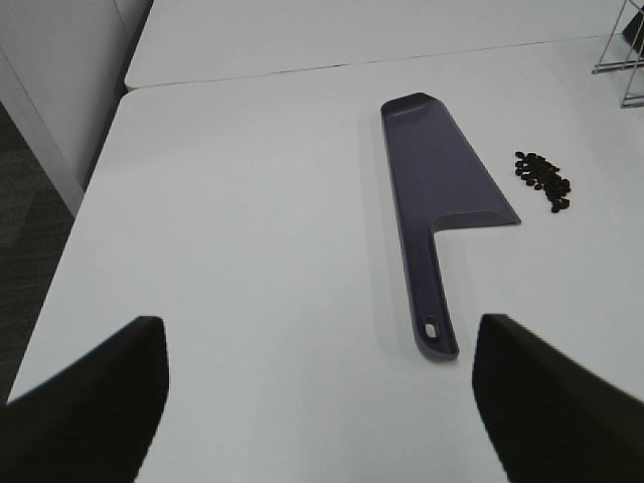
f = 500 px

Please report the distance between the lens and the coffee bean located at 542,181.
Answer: 20.4 inches
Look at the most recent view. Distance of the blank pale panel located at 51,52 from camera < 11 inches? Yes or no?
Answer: no
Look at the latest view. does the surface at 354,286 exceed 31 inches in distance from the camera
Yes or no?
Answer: no
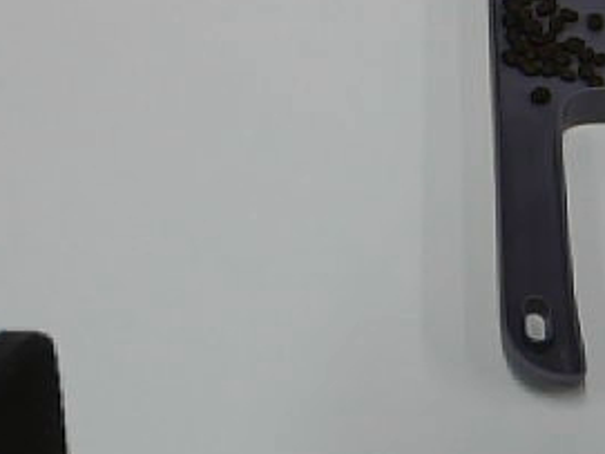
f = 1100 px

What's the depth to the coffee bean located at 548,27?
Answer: 20.7 inches
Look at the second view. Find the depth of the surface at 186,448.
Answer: 16.2 inches
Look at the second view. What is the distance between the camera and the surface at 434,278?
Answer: 17.5 inches
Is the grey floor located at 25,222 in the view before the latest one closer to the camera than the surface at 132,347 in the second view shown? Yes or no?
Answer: no
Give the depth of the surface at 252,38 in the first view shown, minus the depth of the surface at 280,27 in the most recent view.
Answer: 8.6 inches
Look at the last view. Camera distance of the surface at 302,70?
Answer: 20.6 inches
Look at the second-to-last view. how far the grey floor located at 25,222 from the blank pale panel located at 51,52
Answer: 47.4 inches
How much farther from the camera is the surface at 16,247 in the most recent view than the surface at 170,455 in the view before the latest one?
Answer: 4.6 inches
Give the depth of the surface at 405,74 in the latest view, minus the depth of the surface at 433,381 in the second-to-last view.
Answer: 5.3 inches
